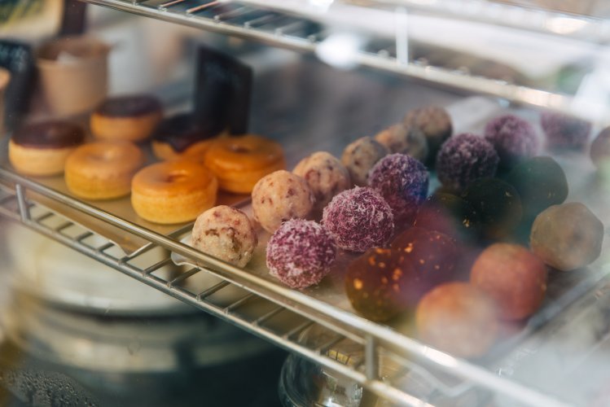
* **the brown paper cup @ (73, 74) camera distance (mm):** 871
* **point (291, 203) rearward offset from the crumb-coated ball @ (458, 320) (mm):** 114
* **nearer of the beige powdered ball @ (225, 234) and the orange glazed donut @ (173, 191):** beige powdered ball
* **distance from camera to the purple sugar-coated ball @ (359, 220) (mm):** 614
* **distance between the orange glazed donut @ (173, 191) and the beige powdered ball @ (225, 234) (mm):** 105
